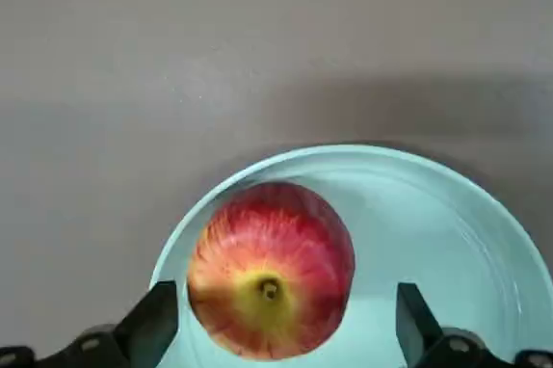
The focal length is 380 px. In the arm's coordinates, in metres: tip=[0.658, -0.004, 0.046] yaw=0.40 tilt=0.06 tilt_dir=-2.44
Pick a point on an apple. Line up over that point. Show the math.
Apple: at (272, 268)
Spot straight below the gripper: (289, 288)
Gap right in the picture ≈ -0.004 m
Gap up in the picture ≈ 0.016 m
Picture right, in the arm's axes = (cos(yaw), sin(yaw)) = (cos(0.40), sin(0.40)) = (0.921, 0.389)
Picture up, in the arm's axes = (-sin(yaw), cos(yaw)) = (-0.389, 0.921)
Move = gap right * picture right + gap up * picture up = -0.004 * (0.921, 0.389) + 0.016 * (-0.389, 0.921) = (-0.010, 0.013) m
New position = tip + move = (0.658, -0.004) + (-0.010, 0.013) = (0.648, 0.009) m
Length of the move = sqrt((-0.010)^2 + 0.013^2) = 0.016 m
Lined up to begin with (within 0.02 m)? 0.016 < 0.02, so yes
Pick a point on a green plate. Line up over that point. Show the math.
Green plate: at (426, 228)
Spot straight below the gripper: (289, 288)
Gap right in the picture ≈ 0.063 m
Gap up in the picture ≈ 0.017 m
Picture right, in the arm's axes = (cos(yaw), sin(yaw)) = (cos(0.40), sin(0.40)) = (0.921, 0.389)
Picture up, in the arm's axes = (-sin(yaw), cos(yaw)) = (-0.389, 0.921)
Move = gap right * picture right + gap up * picture up = 0.063 * (0.921, 0.389) + 0.017 * (-0.389, 0.921) = (0.051, 0.040) m
New position = tip + move = (0.658, -0.004) + (0.051, 0.040) = (0.709, 0.036) m
Length of the move = sqrt(0.051^2 + 0.040^2) = 0.065 m
Lined up to begin with (within 0.02 m)? 0.065 >= 0.02, so no
